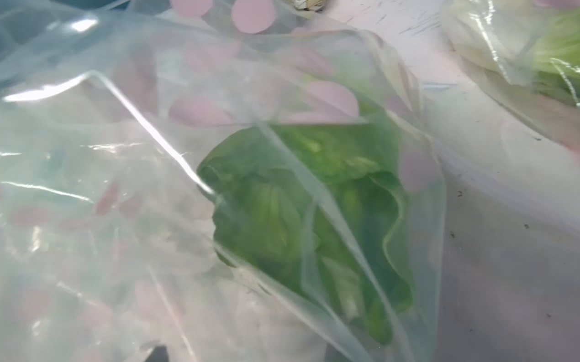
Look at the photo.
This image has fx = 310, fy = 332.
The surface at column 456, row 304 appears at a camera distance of 8.3 inches.
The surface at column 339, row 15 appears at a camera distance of 15.2 inches.
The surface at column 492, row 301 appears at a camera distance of 8.3 inches.
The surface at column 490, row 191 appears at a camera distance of 9.9 inches.
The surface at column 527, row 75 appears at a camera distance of 9.6 inches.
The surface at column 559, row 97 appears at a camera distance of 10.2 inches.
